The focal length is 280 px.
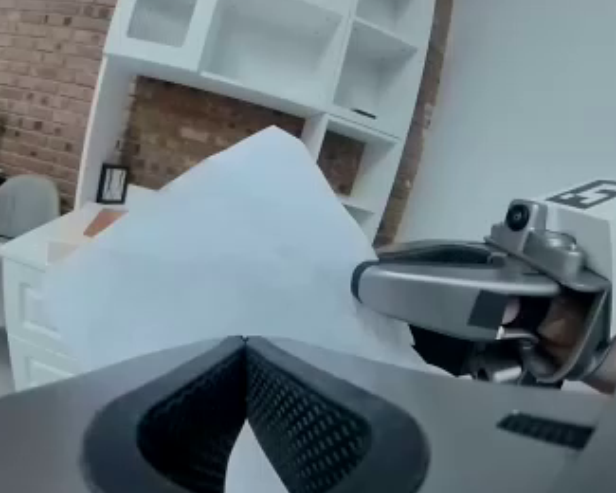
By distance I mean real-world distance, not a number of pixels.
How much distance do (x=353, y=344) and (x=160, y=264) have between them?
114 millimetres

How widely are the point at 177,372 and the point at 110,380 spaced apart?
0.064ft

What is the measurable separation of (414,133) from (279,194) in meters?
1.339

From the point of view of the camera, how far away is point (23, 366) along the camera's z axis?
1.652 ft

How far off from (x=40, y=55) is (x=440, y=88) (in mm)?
1844

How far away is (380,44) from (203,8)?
2.057ft

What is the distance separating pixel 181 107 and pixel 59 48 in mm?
620

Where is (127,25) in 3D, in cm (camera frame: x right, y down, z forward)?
(-49.7, -63.3, 56.0)

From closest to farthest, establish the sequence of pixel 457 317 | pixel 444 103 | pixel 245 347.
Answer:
pixel 245 347, pixel 457 317, pixel 444 103

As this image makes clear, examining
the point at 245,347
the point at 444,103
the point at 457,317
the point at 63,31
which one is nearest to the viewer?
the point at 245,347

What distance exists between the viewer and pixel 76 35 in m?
0.718

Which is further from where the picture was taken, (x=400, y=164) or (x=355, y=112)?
(x=400, y=164)

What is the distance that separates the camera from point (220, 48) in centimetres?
86.4

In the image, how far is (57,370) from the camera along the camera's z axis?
20.90 inches

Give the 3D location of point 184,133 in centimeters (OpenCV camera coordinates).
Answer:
(-48.2, -44.6, 100.1)

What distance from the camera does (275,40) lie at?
908 mm

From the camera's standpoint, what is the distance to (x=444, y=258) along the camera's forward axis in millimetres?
195

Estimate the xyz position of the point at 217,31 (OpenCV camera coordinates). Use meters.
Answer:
(-0.285, -0.735, 0.771)

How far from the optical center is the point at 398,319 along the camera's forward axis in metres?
0.155

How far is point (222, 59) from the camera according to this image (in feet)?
2.891

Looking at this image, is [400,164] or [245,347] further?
[400,164]

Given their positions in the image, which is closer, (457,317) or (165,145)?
(457,317)

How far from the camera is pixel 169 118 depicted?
3.158 ft
